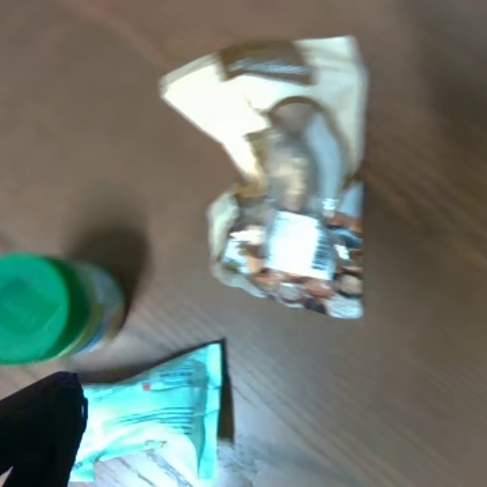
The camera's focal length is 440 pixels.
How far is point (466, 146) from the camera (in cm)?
34.5
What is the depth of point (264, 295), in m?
0.295
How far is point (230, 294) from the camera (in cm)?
33.2
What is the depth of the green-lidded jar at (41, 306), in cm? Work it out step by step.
Physical size ≈ 6.0 cm
Edge pixels: (41, 256), (41, 360)
Size in pixels = 360 - 256 = 104 px
Depth = focal length * physical size / size in pixels = 440 * 6.0 / 104 = 25.4 cm
